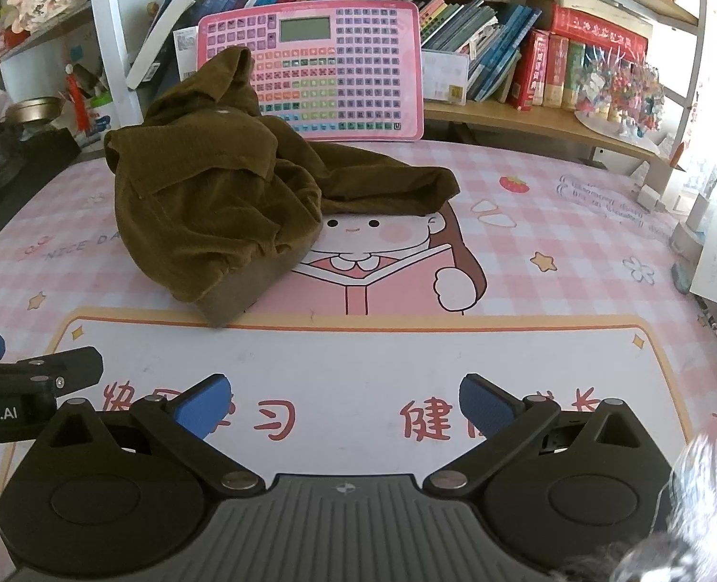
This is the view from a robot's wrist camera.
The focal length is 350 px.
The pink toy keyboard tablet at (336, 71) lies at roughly 41.3 centimeters from the camera.
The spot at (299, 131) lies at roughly 44.2 centimeters from the camera.
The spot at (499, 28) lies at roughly 40.0 centimeters from the camera.
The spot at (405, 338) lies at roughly 23.2 centimeters from the camera.
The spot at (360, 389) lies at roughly 20.6 centimeters from the camera.
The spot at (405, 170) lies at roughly 31.9 centimeters from the camera.
